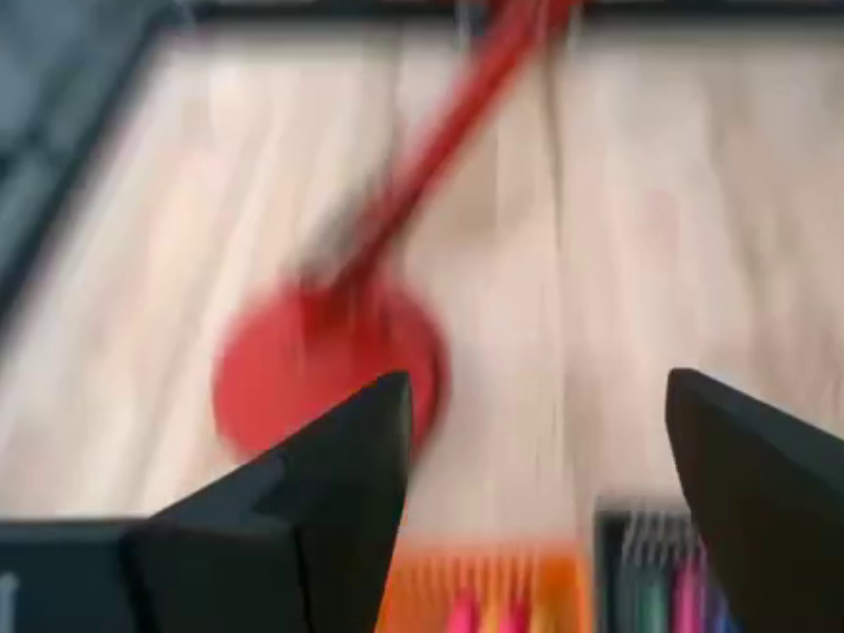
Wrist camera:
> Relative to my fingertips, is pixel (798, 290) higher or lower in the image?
Higher.
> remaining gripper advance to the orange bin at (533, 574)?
About 157 mm.
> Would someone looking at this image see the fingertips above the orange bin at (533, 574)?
Yes.
